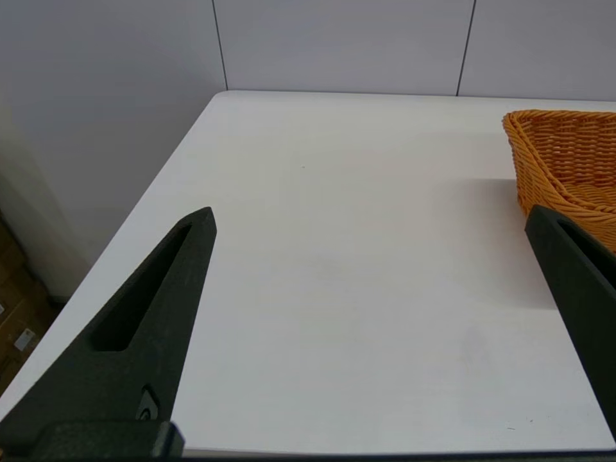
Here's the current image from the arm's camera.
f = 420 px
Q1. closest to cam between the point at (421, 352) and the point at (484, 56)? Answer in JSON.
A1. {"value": "point at (421, 352)"}

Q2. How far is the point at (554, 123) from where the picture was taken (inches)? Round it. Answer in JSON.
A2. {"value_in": 17}

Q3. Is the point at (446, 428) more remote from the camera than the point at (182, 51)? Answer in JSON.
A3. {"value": false}

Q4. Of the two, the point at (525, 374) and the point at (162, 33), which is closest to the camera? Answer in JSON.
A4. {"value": "point at (525, 374)"}

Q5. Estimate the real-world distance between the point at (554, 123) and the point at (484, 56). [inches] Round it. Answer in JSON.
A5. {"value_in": 10}

